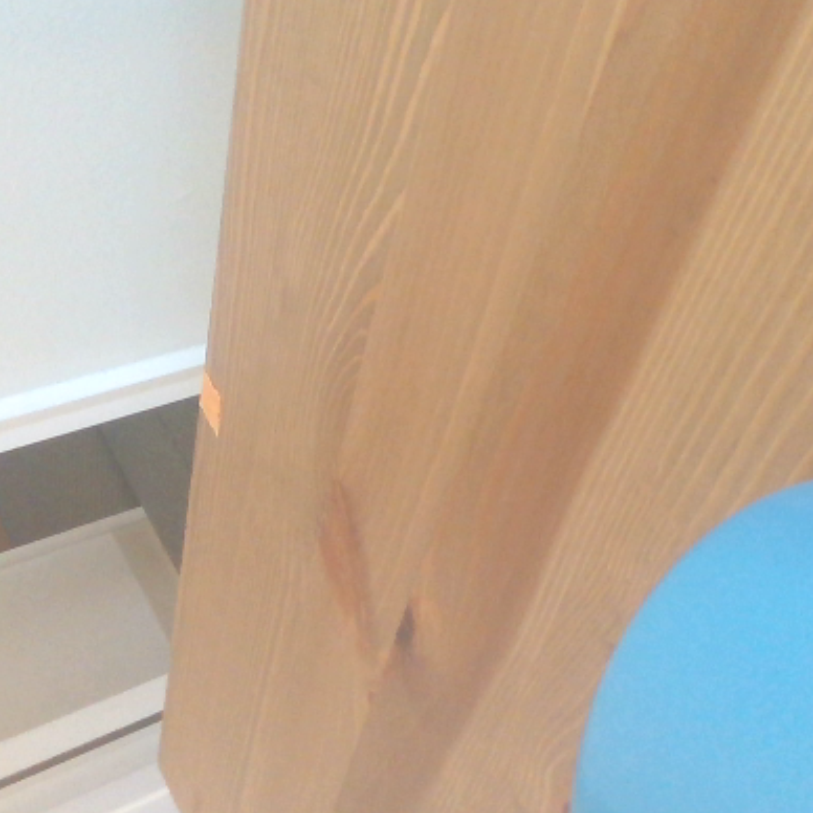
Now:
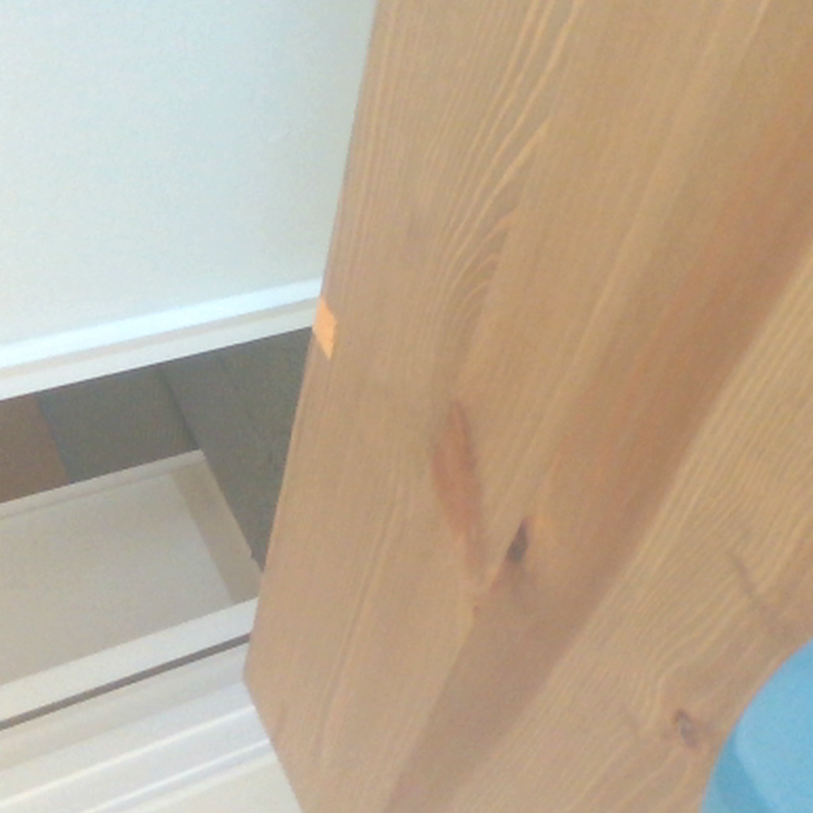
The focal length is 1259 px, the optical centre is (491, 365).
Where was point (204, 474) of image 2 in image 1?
[146, 531]
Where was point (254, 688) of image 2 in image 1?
[169, 777]
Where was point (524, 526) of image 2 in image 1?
[410, 610]
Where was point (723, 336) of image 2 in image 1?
[582, 414]
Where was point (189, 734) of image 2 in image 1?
[131, 809]
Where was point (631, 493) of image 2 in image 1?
[507, 576]
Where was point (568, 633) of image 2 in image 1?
[458, 721]
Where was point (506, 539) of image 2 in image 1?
[393, 623]
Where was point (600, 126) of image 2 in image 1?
[452, 198]
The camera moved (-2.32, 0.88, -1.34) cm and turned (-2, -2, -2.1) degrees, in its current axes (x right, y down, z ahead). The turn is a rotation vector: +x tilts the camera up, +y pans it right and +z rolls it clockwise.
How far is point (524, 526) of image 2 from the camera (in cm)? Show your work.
Same point in image 1: (410, 610)
Lens distortion: small
Corrected for the turn = (410, 610) rotated by (2, 2, 2.1) degrees = (446, 562)
Shift in x = 446 - 524 = -78 px
Pixels from centre = 446 - 491 = -45 px
Depth = (focal length * move right - pixels from centre * move ahead) / shift = (1259 * (-2.32) - (-45) * (-1.34)) / (-78) = (-2920.88 - 60.3) / (-78) = -2981.18 / (-78) = 38.2 cm
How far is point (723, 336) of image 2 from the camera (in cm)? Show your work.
Same point in image 1: (582, 414)
Lens distortion: small
Corrected for the turn = (582, 414) rotated by (2, 2, 2.1) degrees = (625, 374)
Shift in x = 625 - 723 = -98 px
Pixels from centre = 625 - 491 = 134 px
Depth = (focal length * move right - pixels from centre * move ahead) / shift = (1259 * (-2.32) - 134 * (-1.34)) / (-98) = (-2920.88 - (-179.56)) / (-98) = -2741.32 / (-98) = 28.0 cm
